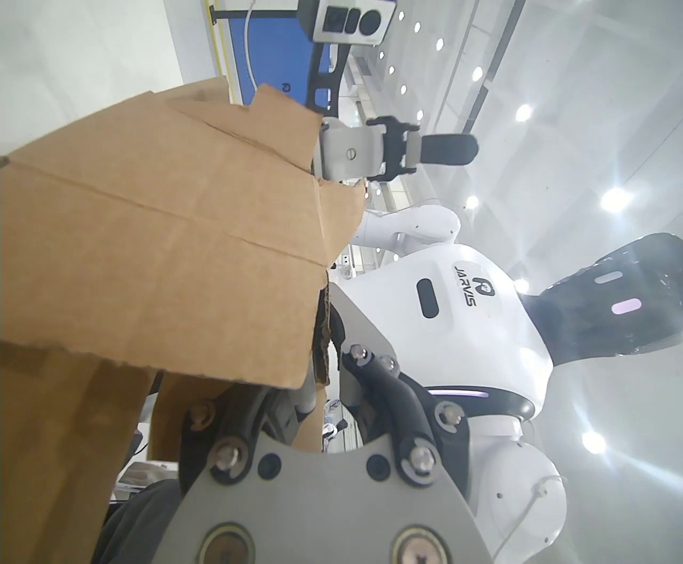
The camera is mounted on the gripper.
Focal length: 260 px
farther from camera: pixel (564, 385) than pixel (517, 268)? No
At what distance from the camera does pixel (390, 79) appear? 5.99 meters
Estimate how far from the lens pixel (475, 451) is. 0.33 meters
What is the distance between the camera and pixel (566, 82)? 3.10 meters
From where the camera stands, is pixel (585, 100) or pixel (241, 68) closer? Pixel (241, 68)
how far pixel (566, 82) from pixel (564, 385) 4.12 meters
I want to know how far pixel (475, 451) is from pixel (241, 68). 3.31 meters
